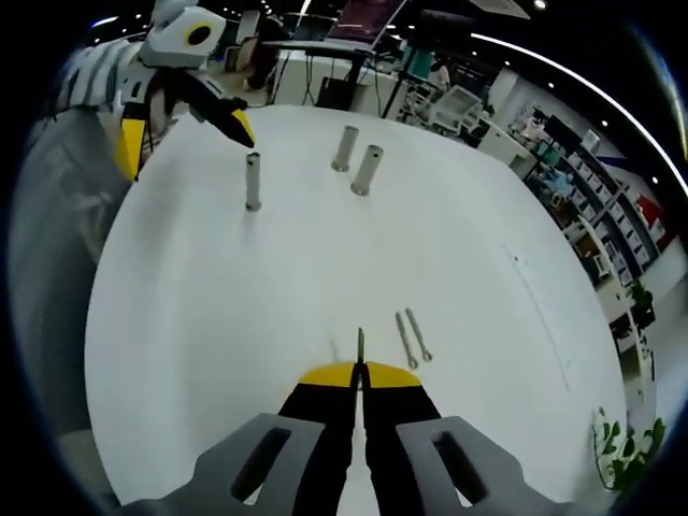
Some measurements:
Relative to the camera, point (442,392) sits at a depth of 16.6 centimeters.
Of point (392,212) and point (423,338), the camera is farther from point (392,212).
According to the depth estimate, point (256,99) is 224.4 centimeters from the camera.
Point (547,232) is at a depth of 50.6 centimeters.
